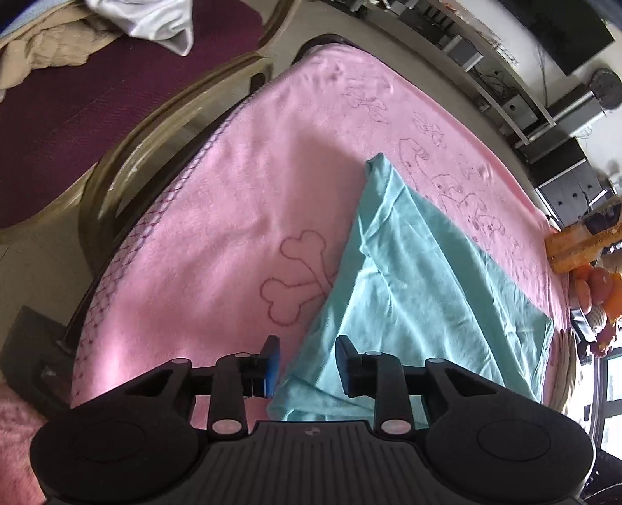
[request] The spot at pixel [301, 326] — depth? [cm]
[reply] Looks like 19cm.
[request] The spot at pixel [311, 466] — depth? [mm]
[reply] The camera is 49mm from the spot at pixel [311, 466].
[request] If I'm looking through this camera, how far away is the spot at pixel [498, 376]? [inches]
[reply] The camera is 9in from the spot at pixel [498, 376].
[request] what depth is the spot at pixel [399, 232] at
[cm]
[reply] 23cm.
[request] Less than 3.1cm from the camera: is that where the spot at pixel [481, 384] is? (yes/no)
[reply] No
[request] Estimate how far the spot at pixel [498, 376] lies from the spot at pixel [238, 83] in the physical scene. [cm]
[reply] About 39cm apart.
